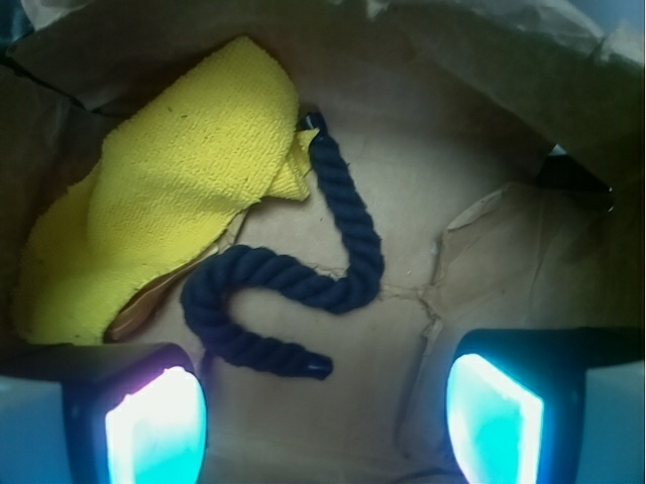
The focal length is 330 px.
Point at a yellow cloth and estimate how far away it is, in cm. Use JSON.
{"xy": [214, 146], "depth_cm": 14.7}
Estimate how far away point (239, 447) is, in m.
0.16
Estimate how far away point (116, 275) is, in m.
0.15
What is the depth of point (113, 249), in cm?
15.8
